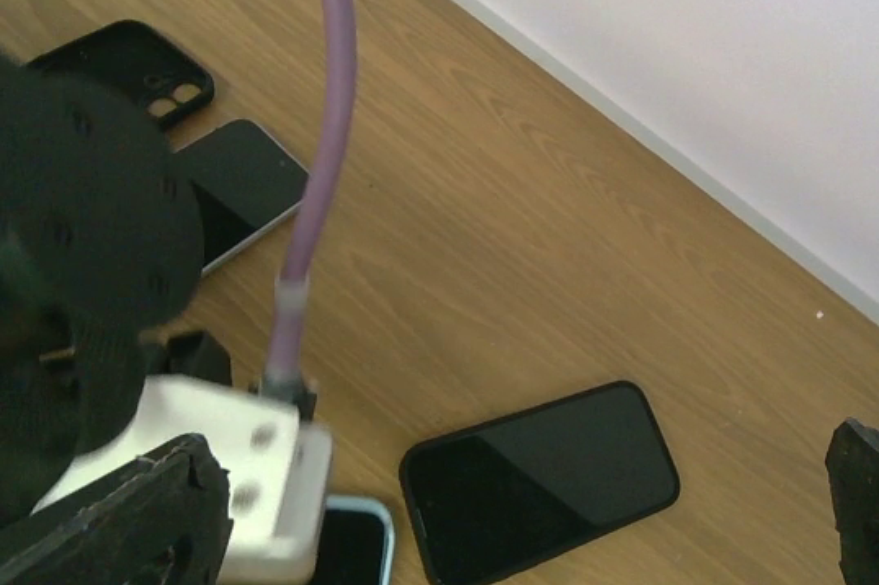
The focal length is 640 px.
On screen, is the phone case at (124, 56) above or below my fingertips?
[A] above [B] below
[A]
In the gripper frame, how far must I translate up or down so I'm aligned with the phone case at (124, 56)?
Up: 0.5 cm
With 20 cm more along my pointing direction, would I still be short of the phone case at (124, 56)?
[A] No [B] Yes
[B]
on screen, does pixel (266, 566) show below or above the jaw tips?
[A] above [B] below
[B]
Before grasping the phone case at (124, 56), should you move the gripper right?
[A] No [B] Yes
[A]
